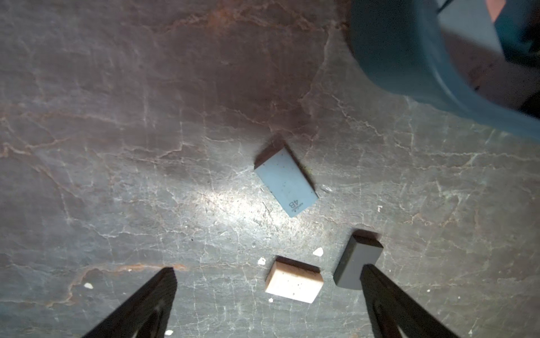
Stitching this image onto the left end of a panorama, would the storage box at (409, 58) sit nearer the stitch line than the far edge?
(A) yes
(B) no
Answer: A
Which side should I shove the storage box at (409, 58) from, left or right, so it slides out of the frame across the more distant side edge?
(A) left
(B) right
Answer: B
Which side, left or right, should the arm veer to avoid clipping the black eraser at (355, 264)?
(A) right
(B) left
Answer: B
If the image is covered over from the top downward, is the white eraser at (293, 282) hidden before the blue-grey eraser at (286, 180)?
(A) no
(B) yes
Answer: A
